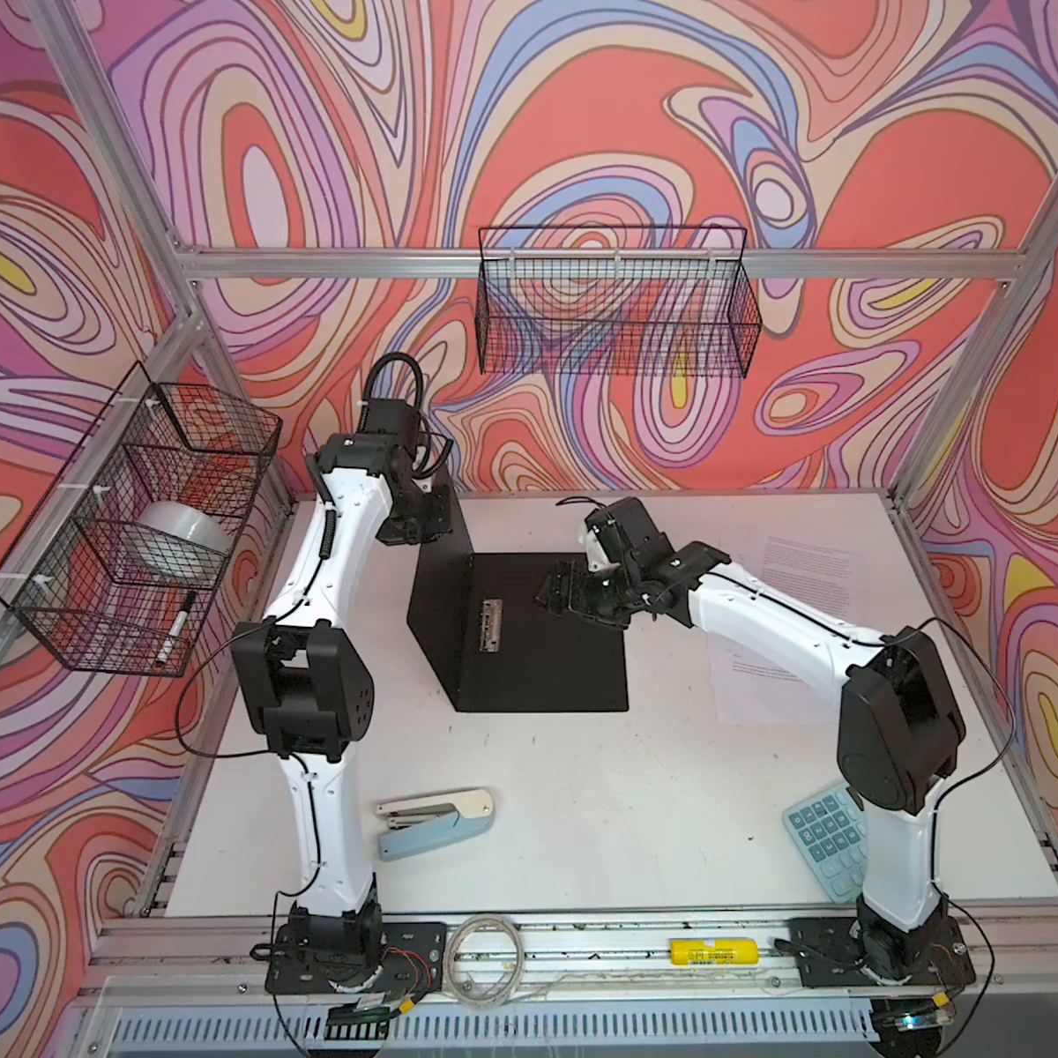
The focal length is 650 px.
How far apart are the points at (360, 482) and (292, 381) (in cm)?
56.0
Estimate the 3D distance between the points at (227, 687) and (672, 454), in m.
0.87
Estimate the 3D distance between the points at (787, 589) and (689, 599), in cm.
52.6
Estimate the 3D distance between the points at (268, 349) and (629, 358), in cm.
58.4
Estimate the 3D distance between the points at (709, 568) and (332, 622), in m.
0.36
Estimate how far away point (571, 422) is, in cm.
117.1
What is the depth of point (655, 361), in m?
1.09
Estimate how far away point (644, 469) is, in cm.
124.9
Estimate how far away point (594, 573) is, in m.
0.81
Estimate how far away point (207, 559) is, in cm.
73.4
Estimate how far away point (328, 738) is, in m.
0.56
